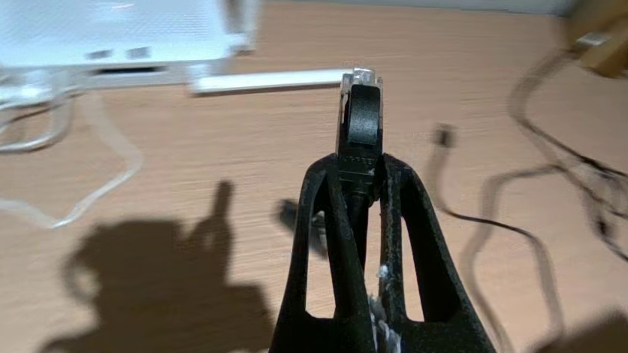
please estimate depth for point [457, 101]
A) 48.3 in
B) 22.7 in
B
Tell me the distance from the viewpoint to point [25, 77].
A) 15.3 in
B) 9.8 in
A
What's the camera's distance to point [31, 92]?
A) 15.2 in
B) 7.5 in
A
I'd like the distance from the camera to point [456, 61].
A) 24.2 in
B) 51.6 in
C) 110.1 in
A
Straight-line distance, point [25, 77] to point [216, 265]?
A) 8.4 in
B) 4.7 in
A
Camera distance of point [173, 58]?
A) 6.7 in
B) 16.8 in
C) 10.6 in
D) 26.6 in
B
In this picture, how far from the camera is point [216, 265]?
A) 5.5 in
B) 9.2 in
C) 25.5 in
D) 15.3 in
D
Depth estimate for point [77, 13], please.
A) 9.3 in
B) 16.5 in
B
